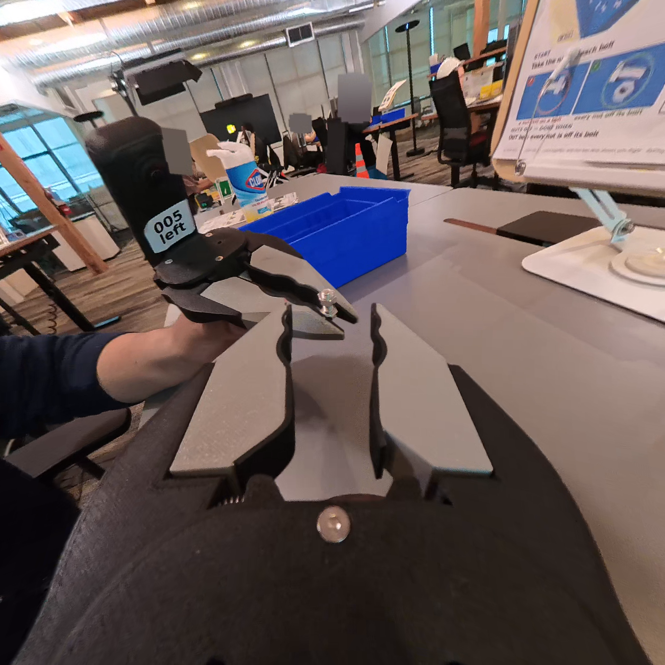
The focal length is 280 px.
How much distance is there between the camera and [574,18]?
24.6 centimetres

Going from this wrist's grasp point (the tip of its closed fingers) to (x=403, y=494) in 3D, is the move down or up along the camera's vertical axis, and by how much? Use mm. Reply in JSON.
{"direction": "down", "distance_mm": 48}

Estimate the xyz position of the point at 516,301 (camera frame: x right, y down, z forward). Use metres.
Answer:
(0.215, -0.036, 0.326)

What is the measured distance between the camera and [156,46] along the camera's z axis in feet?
14.162

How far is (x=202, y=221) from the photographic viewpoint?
133.2 cm

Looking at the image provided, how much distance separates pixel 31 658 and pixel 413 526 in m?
0.058

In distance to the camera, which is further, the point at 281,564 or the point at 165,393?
the point at 165,393

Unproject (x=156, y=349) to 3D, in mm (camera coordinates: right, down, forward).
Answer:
(-194, 19, 307)

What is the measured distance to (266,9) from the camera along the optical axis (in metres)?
4.477

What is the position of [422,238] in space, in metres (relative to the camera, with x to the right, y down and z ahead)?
(0.172, -0.181, 0.535)

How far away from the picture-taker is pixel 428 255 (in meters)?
0.473

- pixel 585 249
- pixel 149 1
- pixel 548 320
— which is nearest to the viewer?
pixel 548 320

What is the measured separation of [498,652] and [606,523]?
19.2 centimetres

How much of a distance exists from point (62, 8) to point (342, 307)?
5.249 meters

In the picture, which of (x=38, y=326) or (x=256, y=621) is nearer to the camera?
(x=256, y=621)

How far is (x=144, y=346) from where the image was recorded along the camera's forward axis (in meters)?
0.313

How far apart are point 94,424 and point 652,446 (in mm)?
635

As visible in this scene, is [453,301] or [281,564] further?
[453,301]

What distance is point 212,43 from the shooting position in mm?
4736

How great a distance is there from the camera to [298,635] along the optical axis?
0.125 ft

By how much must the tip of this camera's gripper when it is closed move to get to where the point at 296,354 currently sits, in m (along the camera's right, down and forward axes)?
(-0.045, 0.042, 0.198)

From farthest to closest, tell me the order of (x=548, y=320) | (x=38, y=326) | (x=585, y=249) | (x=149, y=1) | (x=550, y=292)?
(x=149, y=1) → (x=38, y=326) → (x=585, y=249) → (x=550, y=292) → (x=548, y=320)

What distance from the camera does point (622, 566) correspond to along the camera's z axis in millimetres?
144

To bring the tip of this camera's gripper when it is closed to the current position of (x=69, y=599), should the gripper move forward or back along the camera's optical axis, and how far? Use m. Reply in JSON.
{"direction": "back", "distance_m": 0.109}

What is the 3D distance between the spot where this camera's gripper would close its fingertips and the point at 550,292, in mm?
306

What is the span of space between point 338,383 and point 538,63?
14.93 inches

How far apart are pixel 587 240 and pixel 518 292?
0.489ft
